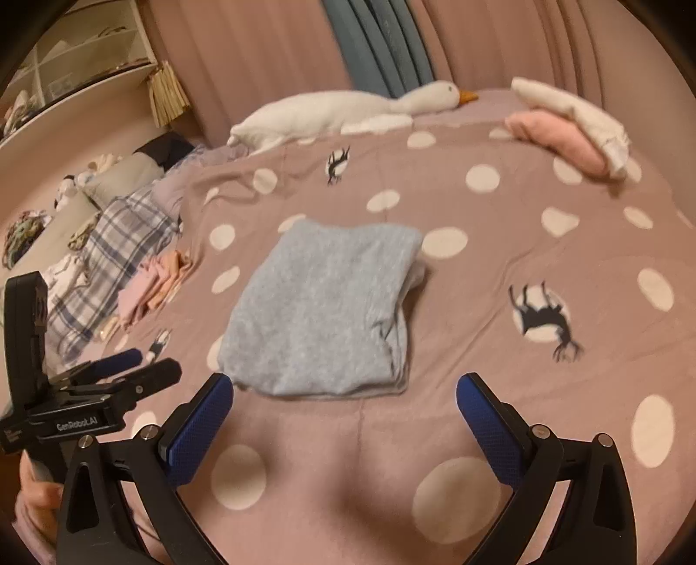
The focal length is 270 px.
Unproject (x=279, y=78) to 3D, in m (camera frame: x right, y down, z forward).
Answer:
(-0.328, -1.051, 0.941)

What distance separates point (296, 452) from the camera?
0.671 feet

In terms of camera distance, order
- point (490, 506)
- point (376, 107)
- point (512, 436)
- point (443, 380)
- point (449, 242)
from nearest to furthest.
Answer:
point (512, 436) < point (490, 506) < point (443, 380) < point (449, 242) < point (376, 107)

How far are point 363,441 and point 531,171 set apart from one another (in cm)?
53.0

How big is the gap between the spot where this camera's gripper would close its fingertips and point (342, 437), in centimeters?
11.2

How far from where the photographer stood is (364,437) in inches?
7.85

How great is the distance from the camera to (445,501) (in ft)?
0.46

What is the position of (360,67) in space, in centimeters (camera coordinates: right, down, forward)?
(5.9, -101.1, 85.4)

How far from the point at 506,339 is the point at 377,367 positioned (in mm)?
124

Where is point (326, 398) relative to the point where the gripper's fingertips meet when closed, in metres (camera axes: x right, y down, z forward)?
(-0.020, 0.056, 0.103)

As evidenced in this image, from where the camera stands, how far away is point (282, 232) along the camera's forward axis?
1.689 feet

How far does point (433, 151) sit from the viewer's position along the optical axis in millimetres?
484

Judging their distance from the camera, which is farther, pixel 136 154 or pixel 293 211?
pixel 136 154

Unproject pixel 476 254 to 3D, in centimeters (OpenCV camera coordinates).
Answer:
(16.1, -5.2, 30.3)

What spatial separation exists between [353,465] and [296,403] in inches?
3.31

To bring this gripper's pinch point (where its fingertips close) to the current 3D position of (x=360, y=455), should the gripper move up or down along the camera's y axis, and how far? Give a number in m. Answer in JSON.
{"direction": "down", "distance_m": 0.091}

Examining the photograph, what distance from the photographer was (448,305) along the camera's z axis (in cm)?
27.0

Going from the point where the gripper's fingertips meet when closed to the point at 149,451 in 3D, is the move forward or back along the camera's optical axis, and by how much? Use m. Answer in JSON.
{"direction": "back", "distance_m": 0.077}

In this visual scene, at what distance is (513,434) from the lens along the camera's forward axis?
6.2 cm

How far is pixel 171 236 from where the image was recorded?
84.4 cm

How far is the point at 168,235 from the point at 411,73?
1.22m

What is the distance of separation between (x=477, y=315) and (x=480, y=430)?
183mm

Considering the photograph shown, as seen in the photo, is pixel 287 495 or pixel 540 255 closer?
pixel 287 495

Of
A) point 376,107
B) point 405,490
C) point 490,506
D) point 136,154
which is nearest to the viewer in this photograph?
point 490,506

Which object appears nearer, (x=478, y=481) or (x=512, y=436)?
(x=512, y=436)

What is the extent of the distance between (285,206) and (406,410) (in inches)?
20.57

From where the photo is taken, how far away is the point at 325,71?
2.975 ft
